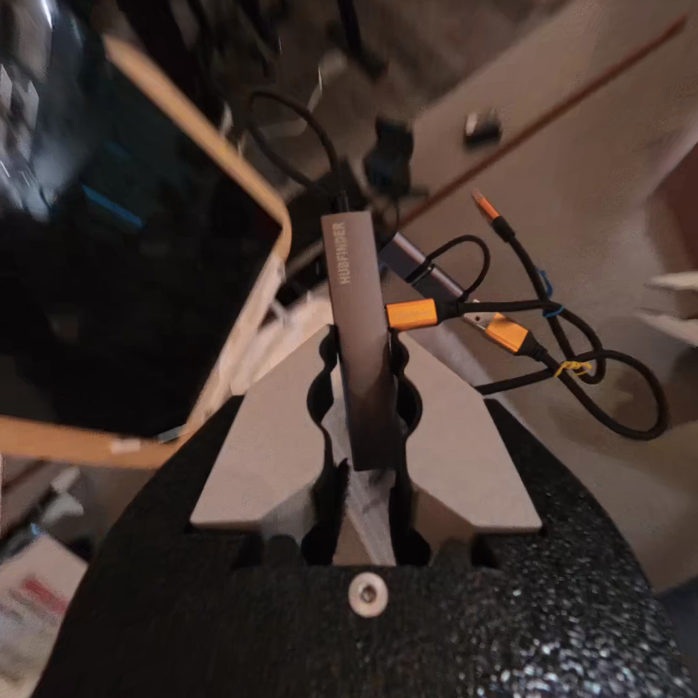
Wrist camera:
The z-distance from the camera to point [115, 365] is 326 millimetres.
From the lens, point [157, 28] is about 1491 millimetres away.
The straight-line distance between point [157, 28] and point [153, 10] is 65 millimetres.
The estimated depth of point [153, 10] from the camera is 1431 millimetres.
